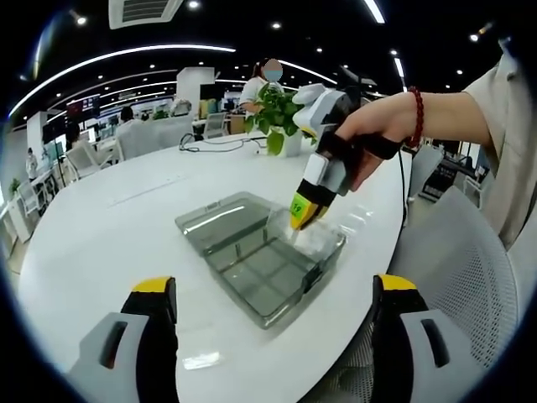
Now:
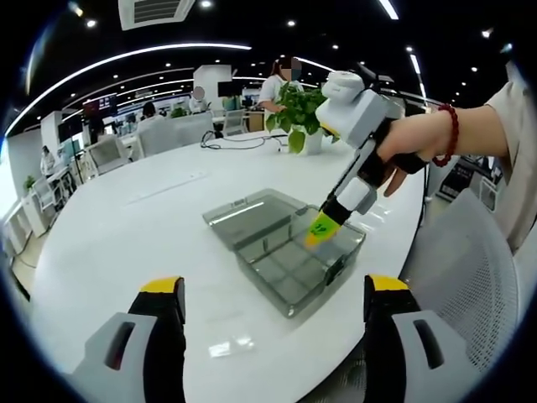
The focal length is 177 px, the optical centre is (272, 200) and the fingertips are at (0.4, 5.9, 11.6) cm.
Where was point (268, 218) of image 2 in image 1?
[242, 222]
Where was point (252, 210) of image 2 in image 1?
[229, 214]
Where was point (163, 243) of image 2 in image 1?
[137, 248]
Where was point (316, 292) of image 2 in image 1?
[292, 301]
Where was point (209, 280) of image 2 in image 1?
[182, 287]
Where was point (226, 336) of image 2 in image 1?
[200, 348]
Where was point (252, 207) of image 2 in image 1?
[230, 212]
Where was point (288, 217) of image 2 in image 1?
[262, 220]
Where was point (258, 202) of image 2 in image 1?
[235, 206]
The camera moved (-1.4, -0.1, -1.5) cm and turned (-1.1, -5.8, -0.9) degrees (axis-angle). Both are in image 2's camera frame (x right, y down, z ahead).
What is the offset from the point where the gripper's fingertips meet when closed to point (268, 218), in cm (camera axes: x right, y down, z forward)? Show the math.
In image 1: (242, 222)
Lens distortion: small
Corrected for the turn = (242, 222) rotated by (1.1, 5.8, 0.9) degrees = (260, 218)
Disparity in x = 260 − 268 = -8 px, too small to triangulate
Depth by eye ≈ 30.3 cm
Right of the camera = (x − centre x) × depth / focal length = (268 − 272) × 30.3 / 177 = -0.7 cm
Down from the camera = (y − centre y) × depth / focal length = (218 − 200) × 30.3 / 177 = 3.1 cm
From the fingertips = (right, down, depth) − fingertips = (-0.7, 3.1, 30.3) − (0.4, 5.9, 11.6) = (-1.1, -2.8, 18.7) cm
Between the fingers? no
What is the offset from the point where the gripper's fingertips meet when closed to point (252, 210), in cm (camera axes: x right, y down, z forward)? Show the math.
In image 1: (229, 214)
Lens distortion: small
Corrected for the turn = (229, 214) rotated by (1.1, 5.8, 0.9) degrees = (247, 210)
Disparity in x = 247 − 252 = -5 px, too small to triangulate
Depth by eye ≈ 32.8 cm
Right of the camera ≈ -3.8 cm
Down from the camera ≈ 1.7 cm
From the fingertips = (right, down, depth) − fingertips = (-3.8, 1.7, 32.8) − (0.4, 5.9, 11.6) = (-4.2, -4.2, 21.2) cm
Between the fingers? no
